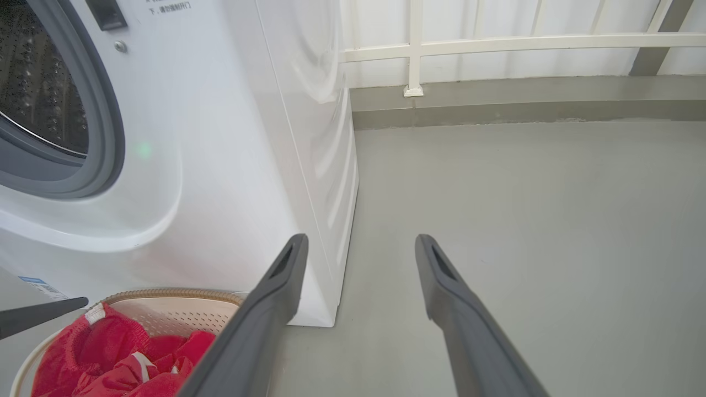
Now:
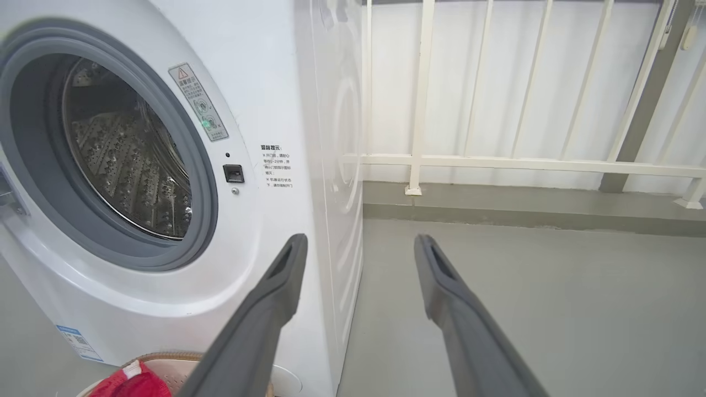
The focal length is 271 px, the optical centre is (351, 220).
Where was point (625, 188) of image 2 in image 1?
[661, 71]
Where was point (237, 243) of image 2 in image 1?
[157, 139]
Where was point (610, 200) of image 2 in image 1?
[643, 84]
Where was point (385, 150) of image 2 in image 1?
[376, 42]
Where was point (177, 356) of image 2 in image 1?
[146, 294]
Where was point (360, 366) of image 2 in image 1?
[361, 286]
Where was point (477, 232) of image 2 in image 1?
[488, 133]
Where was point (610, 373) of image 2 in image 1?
[643, 273]
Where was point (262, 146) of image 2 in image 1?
out of view
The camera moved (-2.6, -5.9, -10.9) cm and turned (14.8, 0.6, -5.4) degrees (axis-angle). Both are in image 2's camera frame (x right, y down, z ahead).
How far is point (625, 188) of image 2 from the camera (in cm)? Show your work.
Same point in image 1: (661, 71)
Lens distortion: too large to triangulate
Depth ≈ 124.1 cm
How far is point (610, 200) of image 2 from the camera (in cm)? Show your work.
Same point in image 1: (643, 84)
Lens distortion: too large to triangulate
Depth ≈ 116.4 cm
